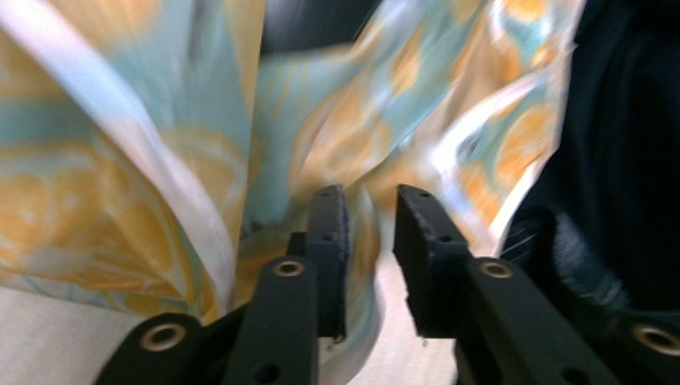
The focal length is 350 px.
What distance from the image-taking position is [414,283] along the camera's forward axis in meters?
0.084

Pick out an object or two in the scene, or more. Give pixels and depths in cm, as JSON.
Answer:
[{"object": "bag cloth", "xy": [121, 161], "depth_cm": 9.2}]

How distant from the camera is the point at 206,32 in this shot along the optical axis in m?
0.099

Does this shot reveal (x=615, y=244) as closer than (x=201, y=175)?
No

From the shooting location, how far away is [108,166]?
0.091m

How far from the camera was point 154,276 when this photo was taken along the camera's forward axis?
93 mm

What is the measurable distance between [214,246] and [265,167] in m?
0.035

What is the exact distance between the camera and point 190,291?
0.095 metres

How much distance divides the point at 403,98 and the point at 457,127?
3.4 cm

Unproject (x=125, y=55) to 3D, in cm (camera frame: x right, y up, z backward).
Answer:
(-5.7, 3.6, -9.1)

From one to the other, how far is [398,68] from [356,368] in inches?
4.74

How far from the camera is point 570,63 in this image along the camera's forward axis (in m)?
0.283

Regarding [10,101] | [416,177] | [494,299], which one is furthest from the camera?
[416,177]

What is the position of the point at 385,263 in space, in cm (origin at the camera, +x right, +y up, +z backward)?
(1.8, -2.8, -13.5)

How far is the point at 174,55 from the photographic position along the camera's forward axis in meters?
0.096

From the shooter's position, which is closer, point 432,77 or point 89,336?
point 89,336

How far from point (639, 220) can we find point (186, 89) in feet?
0.891

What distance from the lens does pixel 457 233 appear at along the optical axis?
0.257ft
